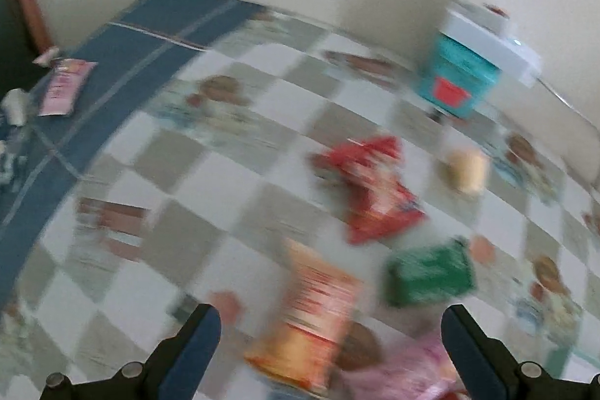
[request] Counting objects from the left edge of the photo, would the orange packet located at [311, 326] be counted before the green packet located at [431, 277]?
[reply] yes
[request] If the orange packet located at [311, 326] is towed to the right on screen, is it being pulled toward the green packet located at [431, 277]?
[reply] yes
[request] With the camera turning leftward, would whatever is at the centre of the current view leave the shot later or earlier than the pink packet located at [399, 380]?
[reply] later
